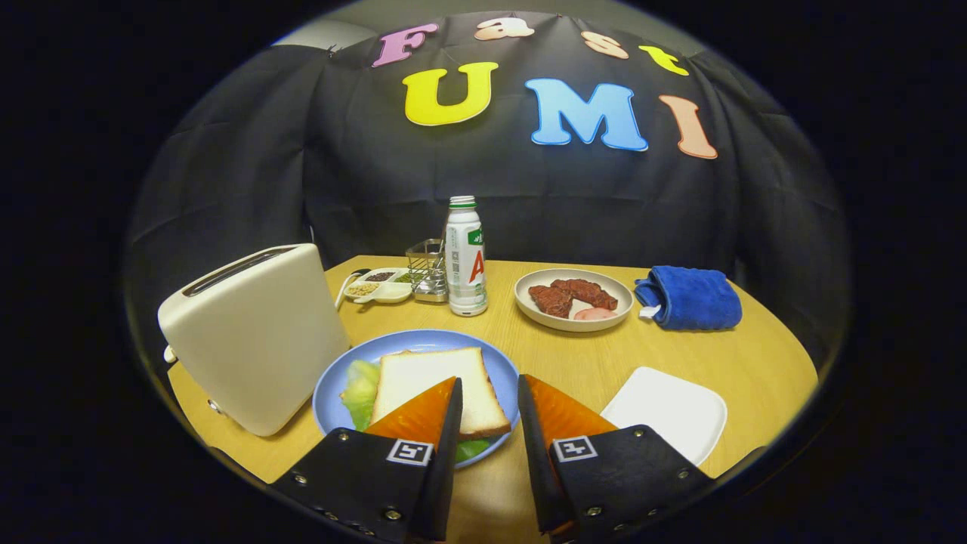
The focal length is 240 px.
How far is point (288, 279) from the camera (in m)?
0.16
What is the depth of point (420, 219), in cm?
66.5
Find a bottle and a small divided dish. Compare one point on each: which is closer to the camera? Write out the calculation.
Bottle: pixel (465, 257), depth ≈ 34.0 cm
Small divided dish: pixel (378, 288), depth ≈ 42.2 cm
Depths: 34.0 < 42.2
Closer: bottle
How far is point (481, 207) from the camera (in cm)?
64.0
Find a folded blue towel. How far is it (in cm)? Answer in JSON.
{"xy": [689, 297], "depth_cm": 27.7}
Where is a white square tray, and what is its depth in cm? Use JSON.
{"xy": [668, 412], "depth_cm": 14.4}
